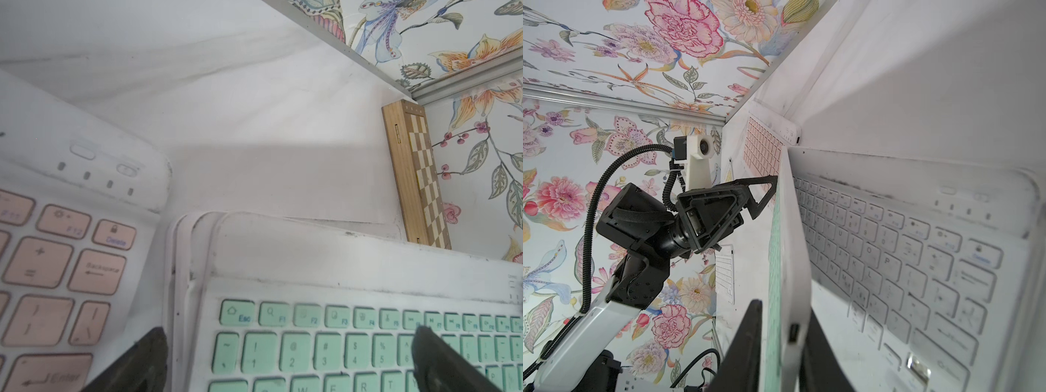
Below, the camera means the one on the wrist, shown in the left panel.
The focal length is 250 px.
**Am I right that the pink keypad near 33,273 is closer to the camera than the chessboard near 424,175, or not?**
yes

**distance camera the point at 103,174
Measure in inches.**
Approximately 4.4 in.

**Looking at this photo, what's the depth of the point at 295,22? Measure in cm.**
Maybe 23.0 cm.

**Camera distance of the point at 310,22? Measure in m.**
Looks like 0.267 m.

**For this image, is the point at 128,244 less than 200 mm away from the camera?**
yes

